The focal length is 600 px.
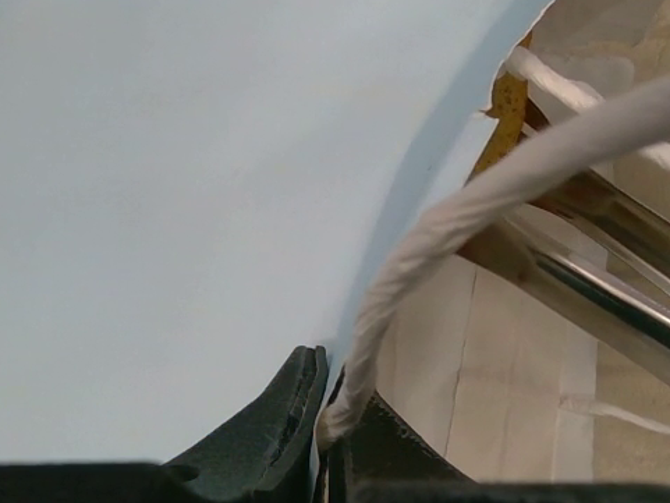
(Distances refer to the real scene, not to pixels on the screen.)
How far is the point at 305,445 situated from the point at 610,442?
0.23 metres

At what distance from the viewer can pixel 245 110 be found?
0.26m

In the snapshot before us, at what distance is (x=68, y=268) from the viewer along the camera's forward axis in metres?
0.29

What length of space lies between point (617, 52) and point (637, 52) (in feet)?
0.04

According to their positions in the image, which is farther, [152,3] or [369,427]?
[152,3]

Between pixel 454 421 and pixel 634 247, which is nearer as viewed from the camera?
pixel 634 247

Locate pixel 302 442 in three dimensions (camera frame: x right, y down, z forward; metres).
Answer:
(-0.005, 0.029, 0.091)

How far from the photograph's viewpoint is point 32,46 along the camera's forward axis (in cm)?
29.9

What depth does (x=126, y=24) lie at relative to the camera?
0.28 meters

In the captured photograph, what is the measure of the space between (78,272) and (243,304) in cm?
9.1

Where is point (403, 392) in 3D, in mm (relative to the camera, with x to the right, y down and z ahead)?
(30, 62, 264)

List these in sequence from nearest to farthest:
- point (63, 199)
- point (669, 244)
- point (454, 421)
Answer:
point (669, 244) < point (454, 421) < point (63, 199)

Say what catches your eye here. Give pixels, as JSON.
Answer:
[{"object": "cord handle", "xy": [486, 188]}]

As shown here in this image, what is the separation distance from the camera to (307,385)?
0.11 metres

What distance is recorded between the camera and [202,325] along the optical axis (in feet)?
0.87

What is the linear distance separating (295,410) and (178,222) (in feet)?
0.62

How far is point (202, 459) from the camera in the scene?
79 mm

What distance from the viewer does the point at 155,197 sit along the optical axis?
278 mm
